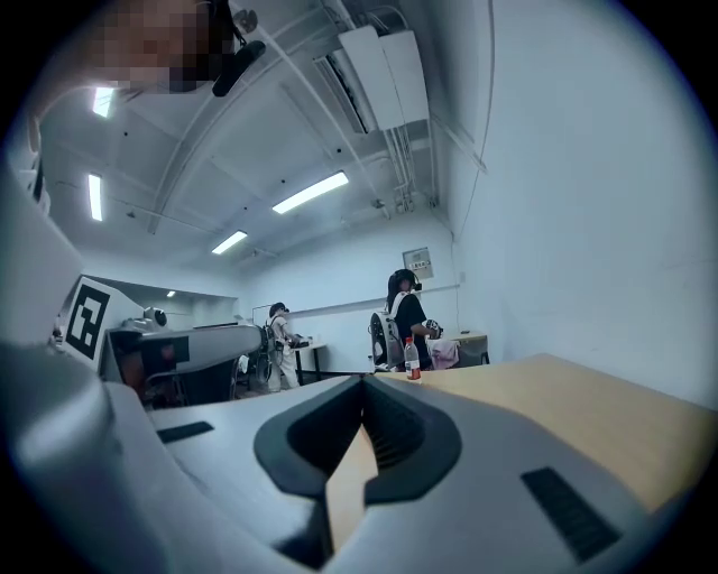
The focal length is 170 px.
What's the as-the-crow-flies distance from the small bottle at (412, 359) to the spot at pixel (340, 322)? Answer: 289.8 centimeters
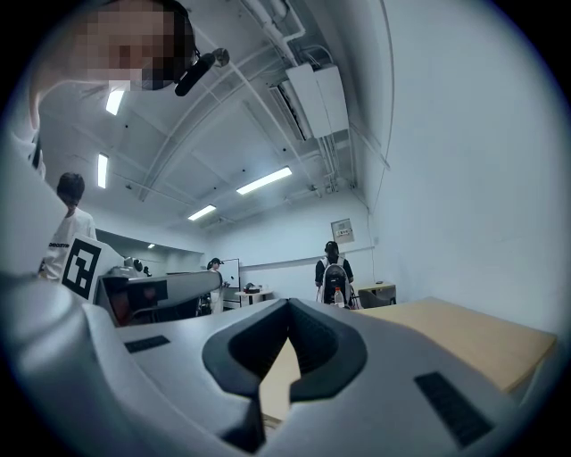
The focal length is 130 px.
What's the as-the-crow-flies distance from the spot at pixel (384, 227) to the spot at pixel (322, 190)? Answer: 191.0 centimeters
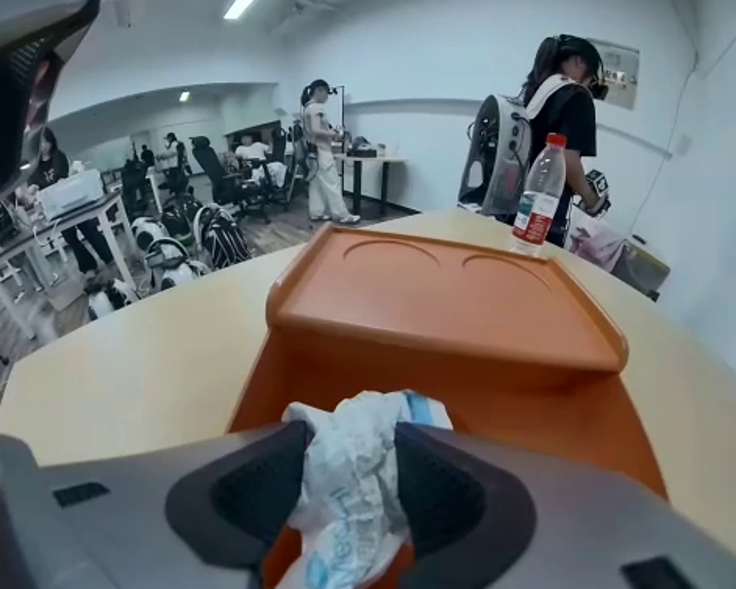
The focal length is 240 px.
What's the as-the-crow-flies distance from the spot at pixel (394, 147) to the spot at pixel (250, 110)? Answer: 460.7 centimeters
